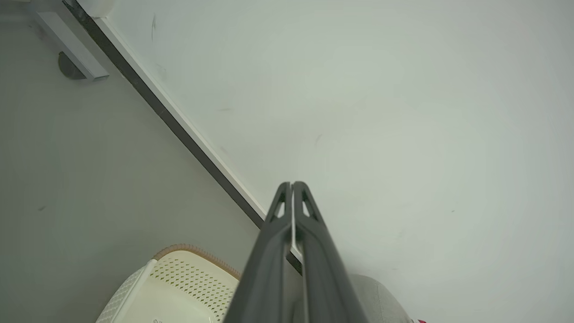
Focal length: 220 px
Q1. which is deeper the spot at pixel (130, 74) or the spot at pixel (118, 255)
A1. The spot at pixel (130, 74) is more distant.

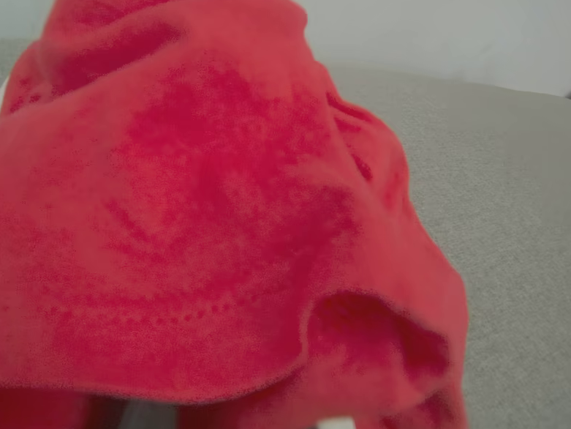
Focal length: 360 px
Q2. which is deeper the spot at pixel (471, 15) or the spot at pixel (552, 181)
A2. The spot at pixel (471, 15) is more distant.

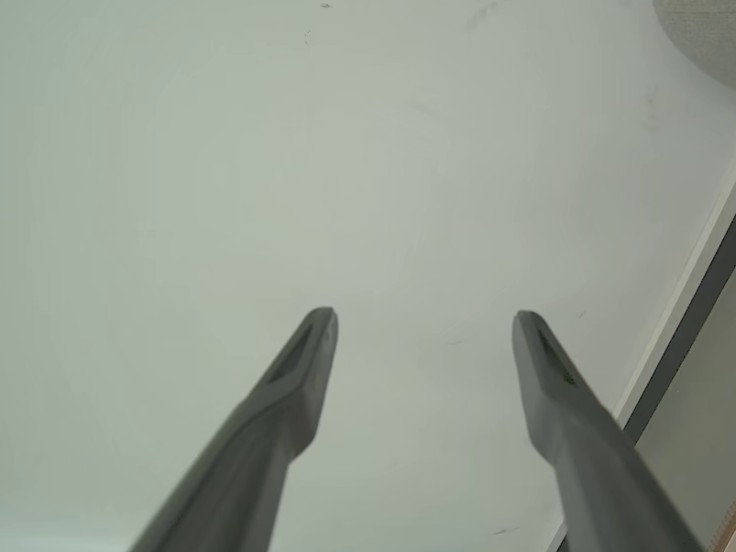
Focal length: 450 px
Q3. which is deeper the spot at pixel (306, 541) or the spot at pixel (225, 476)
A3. The spot at pixel (306, 541) is more distant.

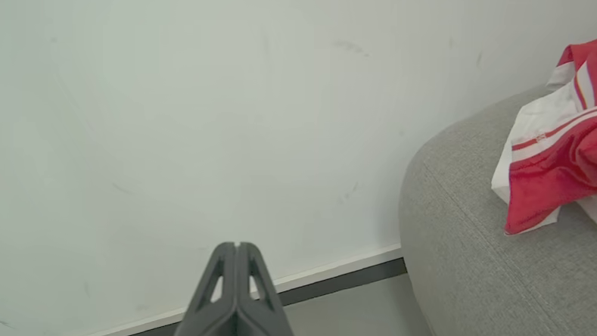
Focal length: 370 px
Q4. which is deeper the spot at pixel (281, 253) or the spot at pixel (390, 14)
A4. The spot at pixel (281, 253) is more distant.

